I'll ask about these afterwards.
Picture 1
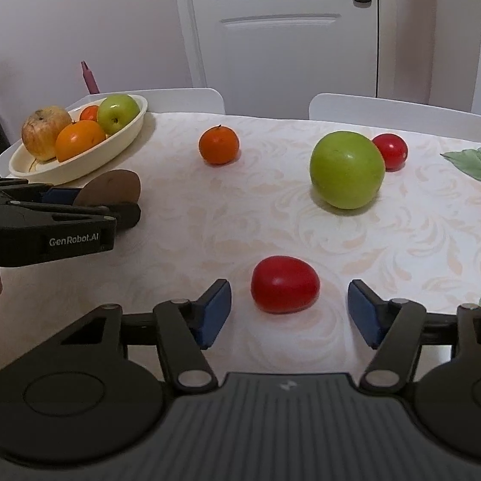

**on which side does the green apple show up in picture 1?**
right

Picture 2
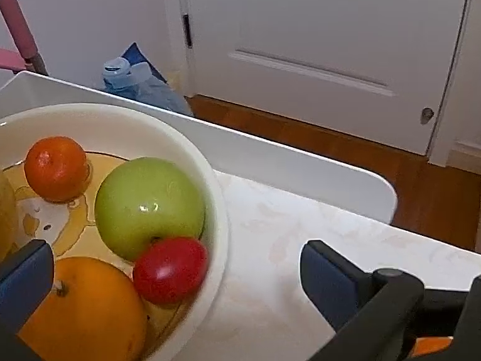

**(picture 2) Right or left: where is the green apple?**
left

